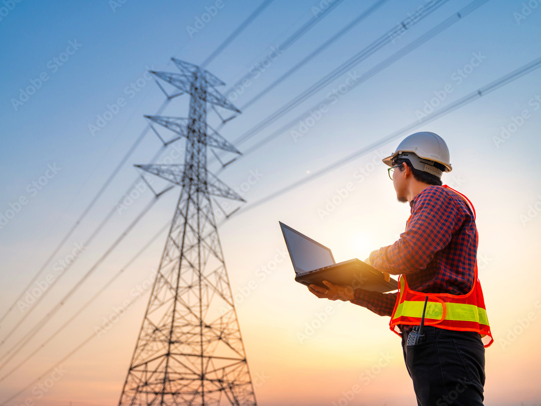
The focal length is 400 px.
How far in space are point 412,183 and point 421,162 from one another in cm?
17

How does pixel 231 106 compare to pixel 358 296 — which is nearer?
pixel 358 296

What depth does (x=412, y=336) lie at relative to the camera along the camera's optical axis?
2.26m

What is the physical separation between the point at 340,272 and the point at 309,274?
0.24 meters

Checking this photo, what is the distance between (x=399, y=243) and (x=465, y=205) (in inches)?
21.5

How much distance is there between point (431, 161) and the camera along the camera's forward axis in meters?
2.78

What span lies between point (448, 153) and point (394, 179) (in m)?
0.43

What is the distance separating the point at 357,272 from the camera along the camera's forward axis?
2.56 metres

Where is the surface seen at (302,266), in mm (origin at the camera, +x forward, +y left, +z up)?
(3116, -255, -497)

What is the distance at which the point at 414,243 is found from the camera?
219 cm

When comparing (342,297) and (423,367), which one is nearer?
(423,367)

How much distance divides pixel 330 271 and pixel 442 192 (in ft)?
2.81

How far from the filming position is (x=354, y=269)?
8.27 feet

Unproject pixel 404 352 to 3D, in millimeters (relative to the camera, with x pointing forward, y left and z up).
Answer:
(2400, -818, -914)

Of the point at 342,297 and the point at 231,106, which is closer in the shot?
the point at 342,297

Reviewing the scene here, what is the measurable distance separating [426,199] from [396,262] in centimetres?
42

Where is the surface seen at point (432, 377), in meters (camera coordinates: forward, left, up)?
(2.10, -0.87, -0.93)

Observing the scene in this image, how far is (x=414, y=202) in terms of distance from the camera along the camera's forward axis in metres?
2.57

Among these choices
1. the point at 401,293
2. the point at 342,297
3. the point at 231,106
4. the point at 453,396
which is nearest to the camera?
the point at 453,396

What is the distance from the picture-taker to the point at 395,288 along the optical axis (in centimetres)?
297

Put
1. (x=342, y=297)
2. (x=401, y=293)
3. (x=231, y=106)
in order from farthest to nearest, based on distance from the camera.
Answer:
(x=231, y=106) > (x=342, y=297) > (x=401, y=293)

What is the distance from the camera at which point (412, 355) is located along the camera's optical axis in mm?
2228

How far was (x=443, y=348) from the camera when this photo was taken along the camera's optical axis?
2130mm
